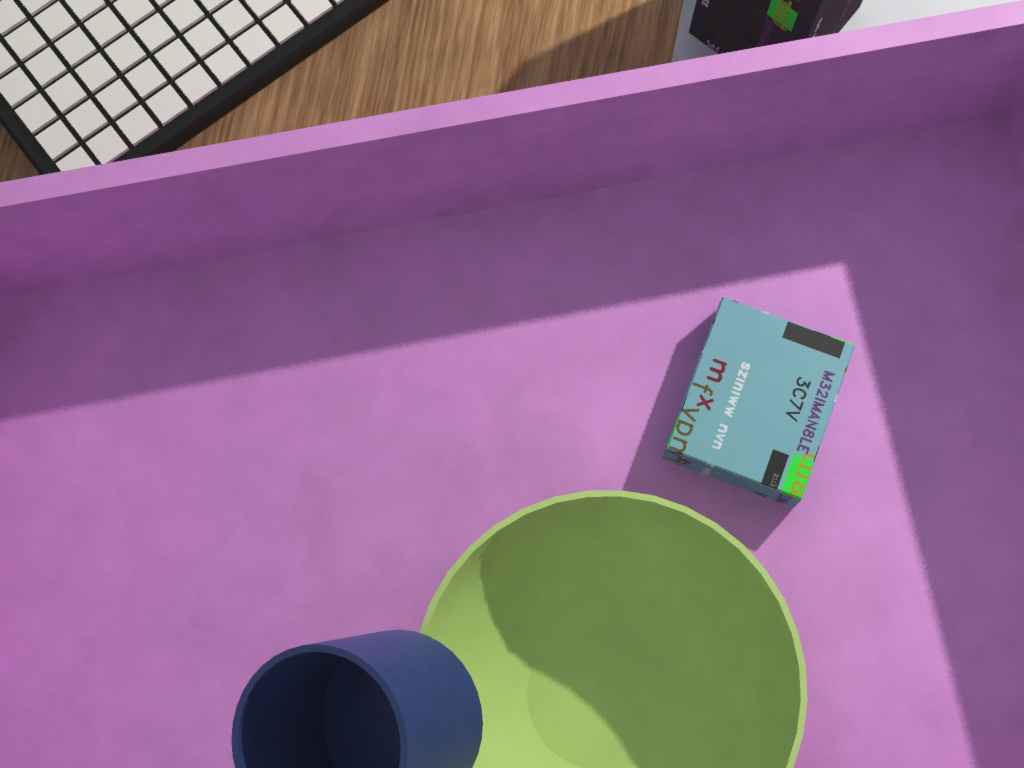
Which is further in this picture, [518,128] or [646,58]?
[646,58]

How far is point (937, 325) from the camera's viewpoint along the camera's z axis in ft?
2.896

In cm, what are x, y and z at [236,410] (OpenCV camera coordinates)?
(-14.1, 1.4, 86.7)

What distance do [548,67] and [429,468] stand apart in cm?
23.1

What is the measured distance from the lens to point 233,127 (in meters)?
0.910

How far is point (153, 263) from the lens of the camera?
2.874 ft

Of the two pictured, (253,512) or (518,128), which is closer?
(518,128)

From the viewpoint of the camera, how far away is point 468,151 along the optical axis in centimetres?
81.5

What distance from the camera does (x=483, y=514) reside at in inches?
33.65

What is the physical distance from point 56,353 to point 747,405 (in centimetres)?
35.4

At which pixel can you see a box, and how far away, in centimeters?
(759, 402), 84.6 centimeters

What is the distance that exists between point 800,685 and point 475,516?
0.186 metres

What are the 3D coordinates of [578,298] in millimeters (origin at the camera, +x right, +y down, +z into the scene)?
(35, -45, 884)

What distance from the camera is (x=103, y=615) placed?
0.840 meters

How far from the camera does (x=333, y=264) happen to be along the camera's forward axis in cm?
88.7

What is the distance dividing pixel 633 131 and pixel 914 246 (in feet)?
0.565

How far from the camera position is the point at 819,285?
34.94 inches

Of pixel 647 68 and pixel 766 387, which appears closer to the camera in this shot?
pixel 647 68
